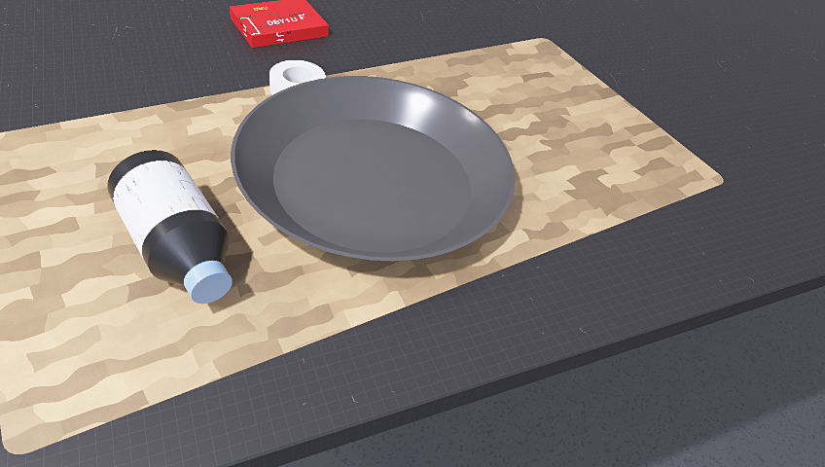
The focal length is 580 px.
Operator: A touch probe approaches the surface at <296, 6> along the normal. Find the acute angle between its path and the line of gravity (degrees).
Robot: 0
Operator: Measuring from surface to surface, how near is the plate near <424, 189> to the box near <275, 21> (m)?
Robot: 0.134
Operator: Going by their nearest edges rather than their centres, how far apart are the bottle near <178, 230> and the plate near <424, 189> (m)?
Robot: 0.028
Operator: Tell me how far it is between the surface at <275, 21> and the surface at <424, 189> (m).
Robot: 0.318
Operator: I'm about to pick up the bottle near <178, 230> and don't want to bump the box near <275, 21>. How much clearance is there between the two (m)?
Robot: 0.259
